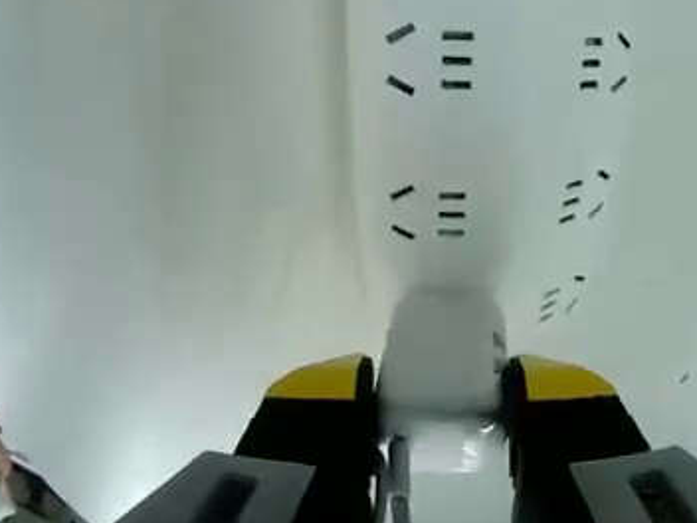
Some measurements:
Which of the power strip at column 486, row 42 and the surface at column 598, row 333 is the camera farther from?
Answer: the surface at column 598, row 333
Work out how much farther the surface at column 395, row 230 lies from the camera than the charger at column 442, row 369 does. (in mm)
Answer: 23 mm
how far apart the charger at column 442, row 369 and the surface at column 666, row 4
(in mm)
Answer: 153 mm
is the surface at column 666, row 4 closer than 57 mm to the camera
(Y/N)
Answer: N
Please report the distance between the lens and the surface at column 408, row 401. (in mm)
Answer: 99 mm
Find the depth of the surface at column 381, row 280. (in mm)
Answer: 148 mm
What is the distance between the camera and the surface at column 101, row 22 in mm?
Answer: 109 mm
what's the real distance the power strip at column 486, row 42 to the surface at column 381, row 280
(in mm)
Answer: 87 mm
